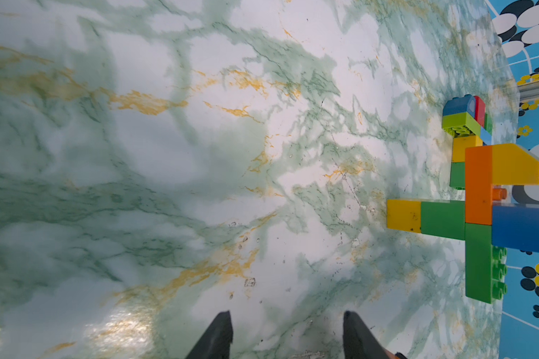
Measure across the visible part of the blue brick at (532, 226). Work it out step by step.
True size ≈ 3.4 cm
Edges: (531, 251), (533, 205)
Size in the image = sqrt((533 - 531)^2 + (251 - 205)^2) = 46 px
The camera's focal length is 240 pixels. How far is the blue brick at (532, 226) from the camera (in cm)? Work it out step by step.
Distance from the camera = focal length * true size / size in the image = 240 * 3.4 / 46 = 17.7 cm
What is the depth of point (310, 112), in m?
0.208
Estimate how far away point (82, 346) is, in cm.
12.0
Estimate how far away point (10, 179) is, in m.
0.105
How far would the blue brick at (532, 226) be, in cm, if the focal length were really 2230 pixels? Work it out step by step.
Distance from the camera = focal length * true size / size in the image = 2230 * 3.4 / 46 = 164.8 cm
